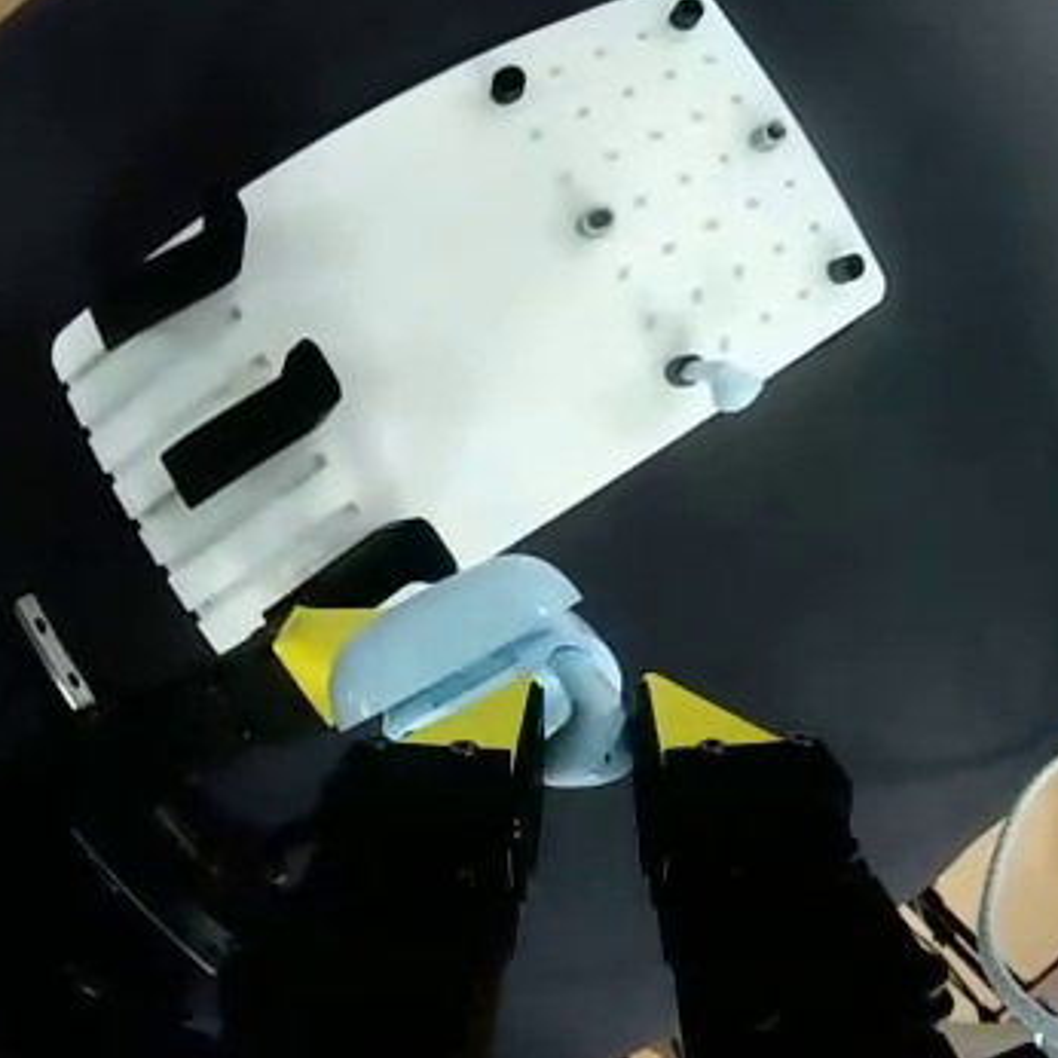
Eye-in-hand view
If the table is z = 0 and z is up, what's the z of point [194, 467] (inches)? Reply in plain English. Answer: Its height is 1.2 inches.
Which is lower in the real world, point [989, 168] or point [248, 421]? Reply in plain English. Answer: It's point [989, 168].
